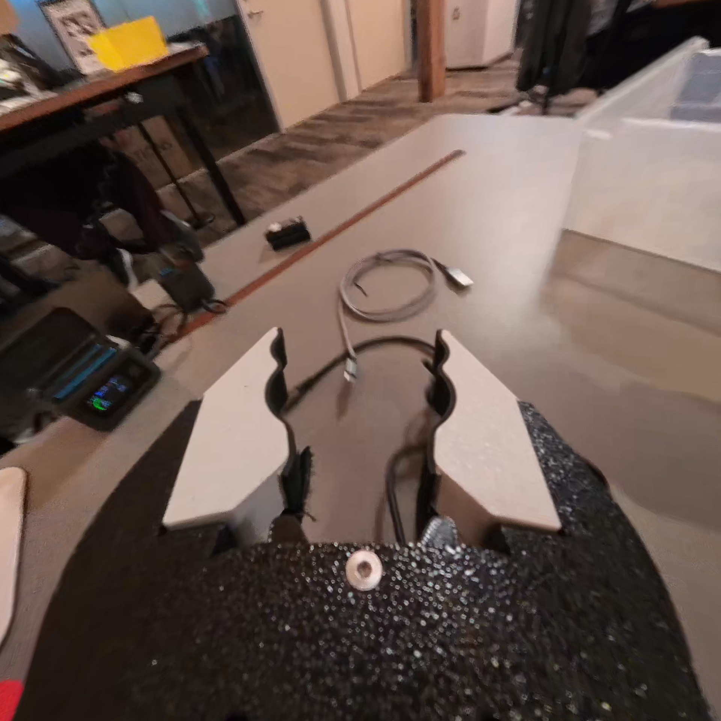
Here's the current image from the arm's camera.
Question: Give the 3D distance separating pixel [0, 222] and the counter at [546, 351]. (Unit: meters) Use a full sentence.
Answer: From pixel [0, 222] to the counter at [546, 351] it is 3.982 meters.

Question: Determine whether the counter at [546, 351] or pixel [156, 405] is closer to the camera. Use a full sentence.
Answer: Of the counter at [546, 351] and pixel [156, 405], the camera is closer to the counter at [546, 351].

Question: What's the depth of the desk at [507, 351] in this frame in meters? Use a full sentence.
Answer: The range from the camera to the desk at [507, 351] is 0.249 meters.

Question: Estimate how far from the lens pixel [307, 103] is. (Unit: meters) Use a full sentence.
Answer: The camera sees pixel [307, 103] at a depth of 3.500 meters.

